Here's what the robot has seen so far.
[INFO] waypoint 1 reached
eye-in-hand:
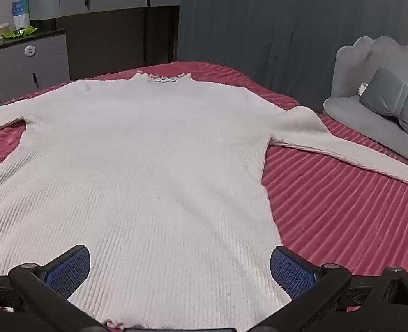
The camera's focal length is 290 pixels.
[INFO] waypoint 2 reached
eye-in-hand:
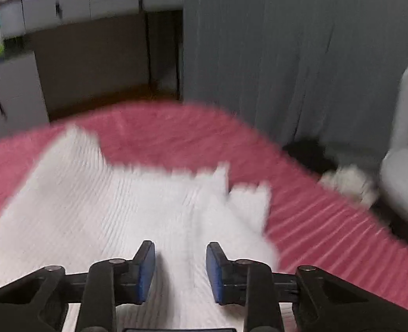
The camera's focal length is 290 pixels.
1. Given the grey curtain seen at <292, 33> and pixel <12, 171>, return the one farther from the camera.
the grey curtain seen at <292, 33>
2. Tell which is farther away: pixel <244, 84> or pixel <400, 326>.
pixel <244, 84>
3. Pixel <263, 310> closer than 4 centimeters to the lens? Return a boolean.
false
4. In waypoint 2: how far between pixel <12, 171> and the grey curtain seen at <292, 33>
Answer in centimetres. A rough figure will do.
about 99 centimeters
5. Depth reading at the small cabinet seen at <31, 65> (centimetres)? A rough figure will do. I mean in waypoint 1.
about 124 centimeters
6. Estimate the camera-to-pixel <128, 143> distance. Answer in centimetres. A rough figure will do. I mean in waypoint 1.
about 44 centimeters
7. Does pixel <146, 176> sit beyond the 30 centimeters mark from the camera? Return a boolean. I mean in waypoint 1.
true
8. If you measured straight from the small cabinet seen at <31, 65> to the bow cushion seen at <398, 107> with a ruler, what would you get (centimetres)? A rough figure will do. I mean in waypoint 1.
about 162 centimeters
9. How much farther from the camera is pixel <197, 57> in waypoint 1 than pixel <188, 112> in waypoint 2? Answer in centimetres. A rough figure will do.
128 centimeters
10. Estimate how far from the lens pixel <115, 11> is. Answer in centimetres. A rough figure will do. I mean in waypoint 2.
about 115 centimeters
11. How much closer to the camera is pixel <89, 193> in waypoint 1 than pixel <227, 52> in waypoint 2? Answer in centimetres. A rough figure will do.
90 centimeters
